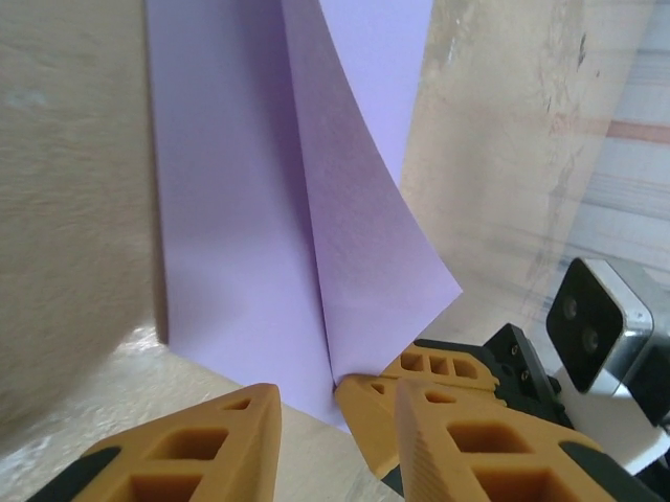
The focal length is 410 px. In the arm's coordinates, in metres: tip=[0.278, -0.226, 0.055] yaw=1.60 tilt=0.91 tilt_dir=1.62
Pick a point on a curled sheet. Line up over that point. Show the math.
Curled sheet: pixel (306, 274)
Where the gripper would land: (223, 331)
Offset right in the image ~ 0.034 m
Offset up in the image ~ 0.005 m
Image right, in the arm's axes = (cos(yaw), sin(yaw)) = (cos(1.60), sin(1.60)) = (-0.029, 1.000)
Image up, in the arm's axes = (-sin(yaw), cos(yaw)) = (-1.000, -0.029)
Move = offset right * image right + offset up * image up = 0.034 * (-0.029, 1.000) + 0.005 * (-1.000, -0.029) = (-0.006, 0.034) m
Target = tip + move = (0.278, -0.226) + (-0.006, 0.034) = (0.272, -0.192) m
Length of the move = sqrt((-0.006)**2 + 0.034**2) = 0.035 m
Lined up already (within 0.02 m)? 0.035 >= 0.02, so no
